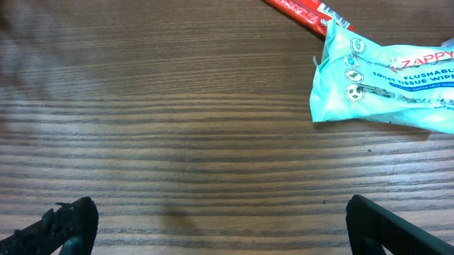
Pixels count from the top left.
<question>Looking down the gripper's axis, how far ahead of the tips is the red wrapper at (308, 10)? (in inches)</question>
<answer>Around 6.3 in to go.</answer>
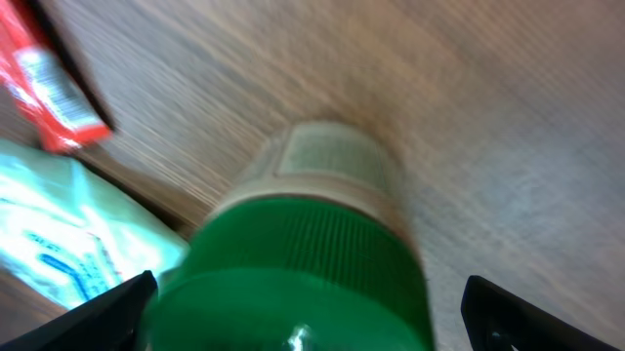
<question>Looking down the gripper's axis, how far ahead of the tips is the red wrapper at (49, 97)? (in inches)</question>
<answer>Around 2.3 in to go.</answer>
